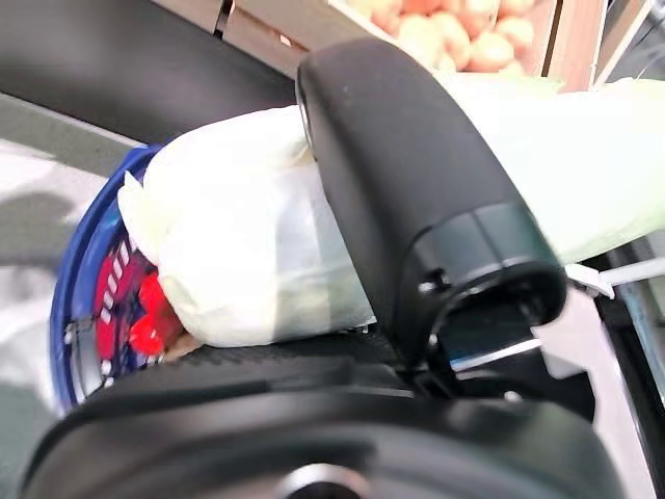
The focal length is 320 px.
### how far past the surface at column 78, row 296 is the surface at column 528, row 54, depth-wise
0.272 metres

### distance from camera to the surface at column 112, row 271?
0.232 metres

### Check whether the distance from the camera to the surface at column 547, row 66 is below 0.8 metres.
yes

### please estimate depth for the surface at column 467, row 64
0.429 metres

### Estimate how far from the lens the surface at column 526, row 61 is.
0.468 metres

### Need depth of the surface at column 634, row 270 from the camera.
1.156 metres

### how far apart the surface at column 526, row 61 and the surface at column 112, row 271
0.588 metres

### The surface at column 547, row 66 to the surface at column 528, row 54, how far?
0.035 metres

